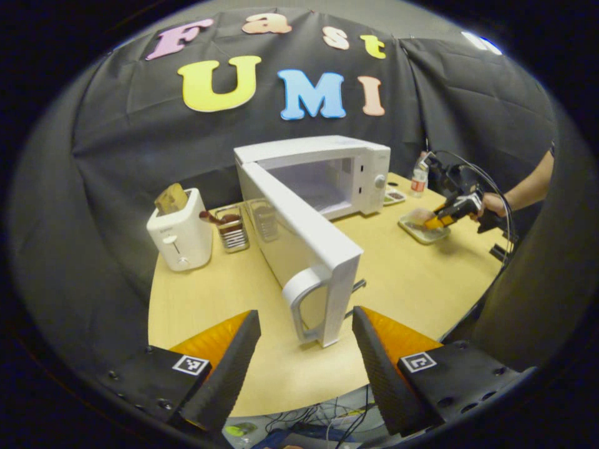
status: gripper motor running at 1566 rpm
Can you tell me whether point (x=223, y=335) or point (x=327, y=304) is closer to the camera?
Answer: Point (x=223, y=335)
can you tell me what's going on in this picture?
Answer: a gripper's camera looks over a light wooden table with an open microwave and a toaster, while someone on the right holds another gripper over a container, all in front of black curtains with colorful letters.
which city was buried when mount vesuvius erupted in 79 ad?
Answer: the roman city of pompeii was buried, along with nearby towns like herculaneum.
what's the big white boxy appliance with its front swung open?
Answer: it's a microwave.
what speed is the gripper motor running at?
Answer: 1566 rpm
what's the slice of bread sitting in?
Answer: the white toaster
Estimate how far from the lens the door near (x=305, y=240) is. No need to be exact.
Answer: 8in
